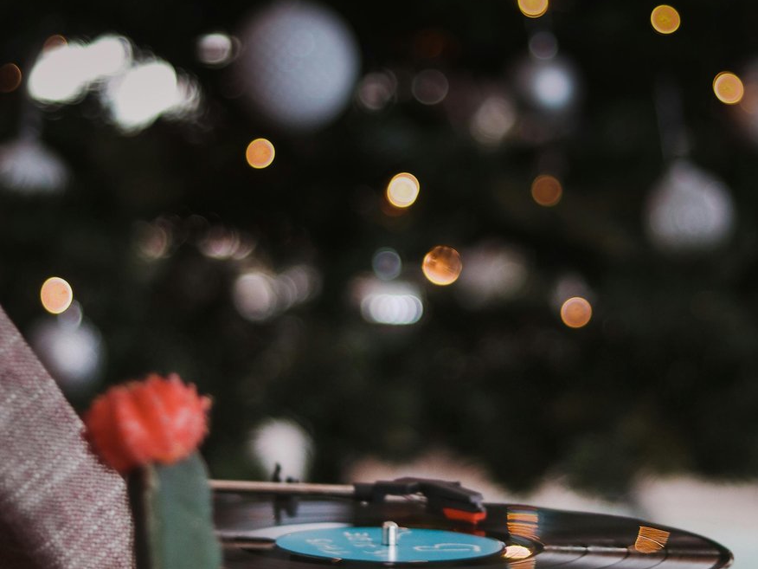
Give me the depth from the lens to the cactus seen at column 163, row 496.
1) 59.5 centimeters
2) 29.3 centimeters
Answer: 1
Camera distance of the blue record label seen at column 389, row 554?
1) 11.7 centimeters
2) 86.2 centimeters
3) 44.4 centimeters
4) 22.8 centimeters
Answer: 2
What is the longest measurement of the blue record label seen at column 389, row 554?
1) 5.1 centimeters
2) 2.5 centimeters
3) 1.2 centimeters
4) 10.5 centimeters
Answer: 4
